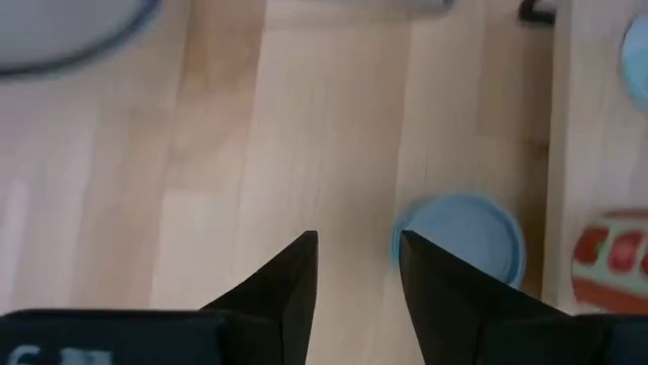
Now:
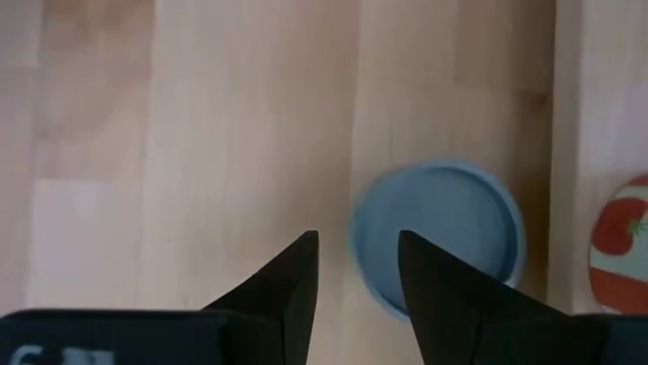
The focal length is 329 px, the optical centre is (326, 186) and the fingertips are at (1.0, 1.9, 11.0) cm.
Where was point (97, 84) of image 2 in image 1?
[214, 123]
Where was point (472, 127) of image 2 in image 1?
[487, 167]
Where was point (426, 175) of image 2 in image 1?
[452, 203]
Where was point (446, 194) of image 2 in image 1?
[465, 218]
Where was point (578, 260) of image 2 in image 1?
[565, 270]
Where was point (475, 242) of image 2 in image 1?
[488, 256]
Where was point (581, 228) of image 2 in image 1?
[567, 247]
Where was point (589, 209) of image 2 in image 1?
[573, 233]
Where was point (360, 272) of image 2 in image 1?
[399, 275]
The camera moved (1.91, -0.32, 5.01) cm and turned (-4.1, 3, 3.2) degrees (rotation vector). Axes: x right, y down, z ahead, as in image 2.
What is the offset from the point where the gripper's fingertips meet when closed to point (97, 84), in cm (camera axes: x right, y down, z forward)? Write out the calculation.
Match in image 1: (214, 123)
Lens distortion: small
Corrected for the turn = (214, 123) rotated by (4.1, -3, -3.2) degrees = (188, 104)
Parallax in x = 188 - 97 = 91 px
Pixels from centre = 188 - 326 = -138 px
Depth = (focal length · move right - pixels from centre · move ahead) / parallax = (329 · 1.91 - (-138) · 5.01) / 91 = (628.39 - (-691.38)) / 91 = 1319.77 / 91 = 14.5 cm
Right of the camera = (x - centre x) · depth / focal length = (97 - 326) · 14.5 / 329 = -10.1 cm
Down from the camera = (y - centre y) · depth / focal length = (84 - 186) · 14.5 / 329 = -4.5 cm
Offset = (right, down, depth) - fingertips = (-10.1, -4.5, 14.5) - (1.0, 1.9, 11.0) = (-11.1, -6.4, 3.5) cm
Is that point where the fingertips would close? no
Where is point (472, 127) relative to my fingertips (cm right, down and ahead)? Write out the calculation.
Match in image 1: (487, 167)
Lens distortion: small, but the shift is too small to rely on once the turn is undone
Depth by eye ≈ 15.4 cm
Right of the camera = (x - centre x) · depth / focal length = (472 - 326) · 15.4 / 329 = 6.8 cm
Down from the camera = (y - centre y) · depth / focal length = (127 - 186) · 15.4 / 329 = -2.8 cm
Offset = (right, down, depth) - fingertips = (6.8, -2.8, 15.4) - (1.0, 1.9, 11.0) = (5.8, -4.7, 4.4) cm
Is that point where the fingertips would close? no
